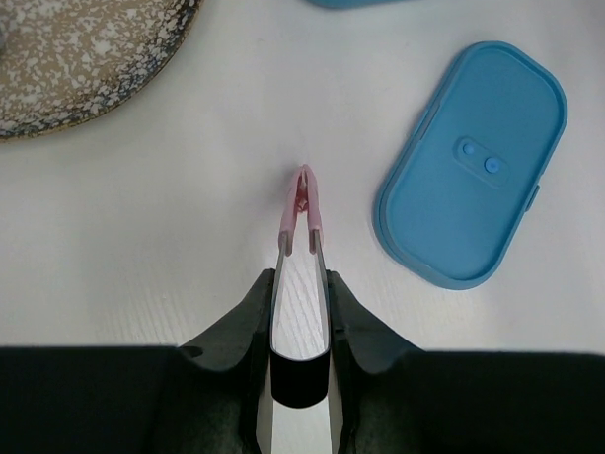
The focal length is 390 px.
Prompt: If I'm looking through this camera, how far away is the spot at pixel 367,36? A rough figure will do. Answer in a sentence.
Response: The estimated depth of the spot at pixel 367,36 from the camera is 0.28 m.

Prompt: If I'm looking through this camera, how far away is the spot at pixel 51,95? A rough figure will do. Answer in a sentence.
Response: The estimated depth of the spot at pixel 51,95 from the camera is 0.23 m.

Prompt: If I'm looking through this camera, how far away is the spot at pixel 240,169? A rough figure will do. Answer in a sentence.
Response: The estimated depth of the spot at pixel 240,169 from the camera is 0.25 m.

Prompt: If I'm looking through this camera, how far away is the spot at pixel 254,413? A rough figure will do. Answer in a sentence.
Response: The estimated depth of the spot at pixel 254,413 from the camera is 0.07 m.

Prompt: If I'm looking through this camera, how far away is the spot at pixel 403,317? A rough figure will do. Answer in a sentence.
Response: The estimated depth of the spot at pixel 403,317 from the camera is 0.26 m.

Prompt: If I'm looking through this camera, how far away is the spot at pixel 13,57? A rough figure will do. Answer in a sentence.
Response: The estimated depth of the spot at pixel 13,57 from the camera is 0.23 m.

